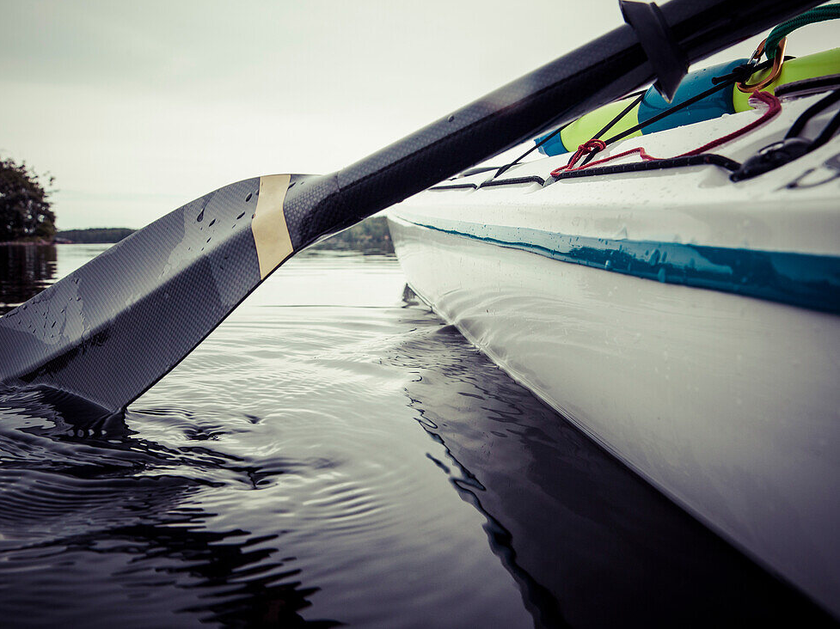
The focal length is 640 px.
Hey, which is nearer the camera, the tan tape on paddle at x=271, y=223 or the spot at x=814, y=364? the spot at x=814, y=364
I'd like the distance from the camera to the carbon fiber paddle blade at x=149, y=294. 0.612 meters
How far off is the spot at x=3, y=373 from whoever took this picture? 0.699 meters
How far is the tan tape on paddle at x=271, y=223 away from the carbon fiber paddle blade at x=149, y=294? 0.137 meters
Tell me how far into the scene the spot at x=773, y=332 sits, measured from the camera. 0.358 meters
How far from the spot at x=773, y=332 is the spot at x=3, y=373? 0.711 meters
